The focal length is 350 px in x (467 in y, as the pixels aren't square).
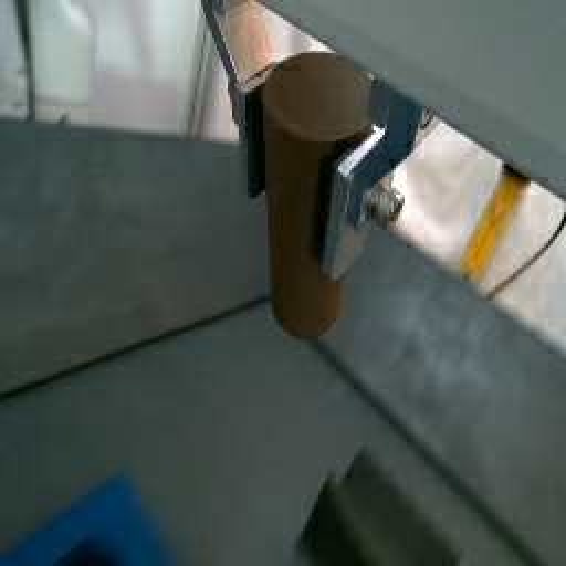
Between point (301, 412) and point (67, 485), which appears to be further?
point (301, 412)

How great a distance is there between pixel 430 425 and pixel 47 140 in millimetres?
544

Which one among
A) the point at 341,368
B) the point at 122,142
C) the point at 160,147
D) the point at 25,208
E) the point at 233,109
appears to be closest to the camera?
the point at 233,109

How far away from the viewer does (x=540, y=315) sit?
0.542m

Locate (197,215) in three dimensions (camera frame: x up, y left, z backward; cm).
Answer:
(7.7, 11.5, -51.0)

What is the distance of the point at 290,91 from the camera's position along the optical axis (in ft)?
0.401

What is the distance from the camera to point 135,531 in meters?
0.240

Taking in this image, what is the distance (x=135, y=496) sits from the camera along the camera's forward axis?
0.842ft

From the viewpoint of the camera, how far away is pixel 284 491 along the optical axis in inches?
14.29

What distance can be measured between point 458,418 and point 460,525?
4.06 inches

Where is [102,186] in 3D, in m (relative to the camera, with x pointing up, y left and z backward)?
(0.089, 0.208, -0.413)

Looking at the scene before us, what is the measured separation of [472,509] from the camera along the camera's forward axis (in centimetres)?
43.5

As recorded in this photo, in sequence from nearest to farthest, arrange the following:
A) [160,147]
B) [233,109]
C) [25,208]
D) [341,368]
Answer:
[233,109]
[25,208]
[160,147]
[341,368]

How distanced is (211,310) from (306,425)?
18.6 centimetres

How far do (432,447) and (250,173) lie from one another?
44.2cm

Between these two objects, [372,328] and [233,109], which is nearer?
[233,109]

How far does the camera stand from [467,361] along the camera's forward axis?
49.6 centimetres

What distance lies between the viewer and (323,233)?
0.136 m

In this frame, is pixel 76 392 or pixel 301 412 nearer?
pixel 76 392

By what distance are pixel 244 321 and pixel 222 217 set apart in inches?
5.02

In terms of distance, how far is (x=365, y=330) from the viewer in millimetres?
549

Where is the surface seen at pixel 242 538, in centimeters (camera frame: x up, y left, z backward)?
(-17.4, 3.1, -31.5)

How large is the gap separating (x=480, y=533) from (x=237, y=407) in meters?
0.314
